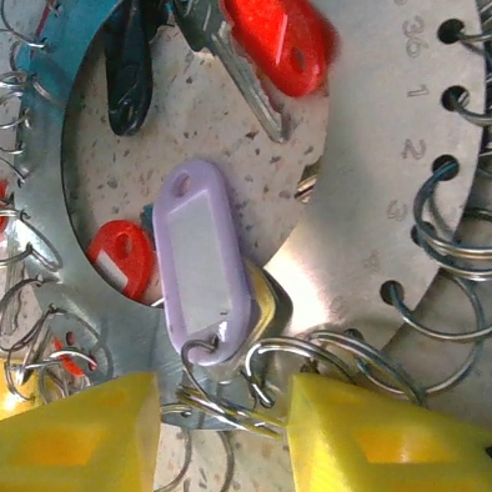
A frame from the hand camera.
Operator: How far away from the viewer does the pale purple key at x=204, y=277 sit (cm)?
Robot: 10.9cm.
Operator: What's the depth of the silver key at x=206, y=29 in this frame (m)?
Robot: 0.116m.
